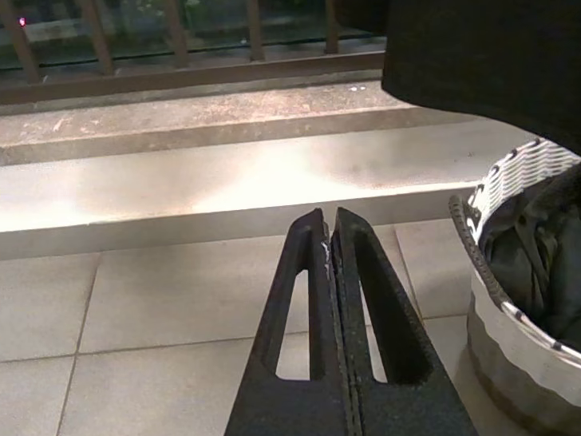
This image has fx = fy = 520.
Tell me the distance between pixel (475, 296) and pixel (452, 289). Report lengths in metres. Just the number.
0.262
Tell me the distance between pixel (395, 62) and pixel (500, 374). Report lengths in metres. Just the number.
0.399
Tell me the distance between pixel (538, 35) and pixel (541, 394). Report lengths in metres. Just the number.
0.397
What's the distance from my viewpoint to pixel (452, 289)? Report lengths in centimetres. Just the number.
86.8
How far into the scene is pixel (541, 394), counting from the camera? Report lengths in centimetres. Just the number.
55.8
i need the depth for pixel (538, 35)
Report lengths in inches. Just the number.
13.4
